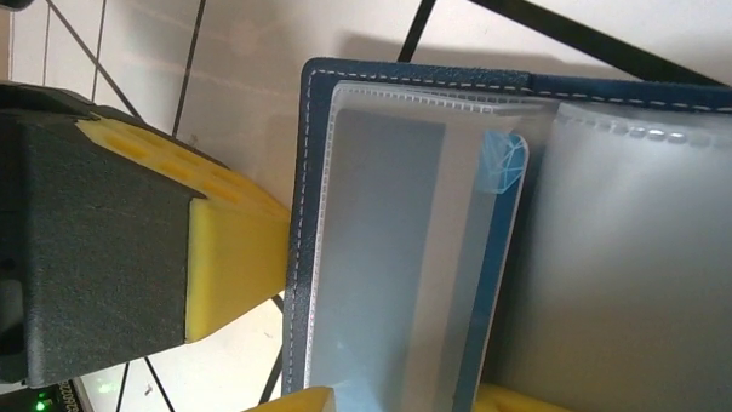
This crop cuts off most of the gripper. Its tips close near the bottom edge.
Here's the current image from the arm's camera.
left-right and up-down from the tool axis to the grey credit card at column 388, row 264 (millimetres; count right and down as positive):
[-2, -23]
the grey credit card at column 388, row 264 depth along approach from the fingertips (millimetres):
16
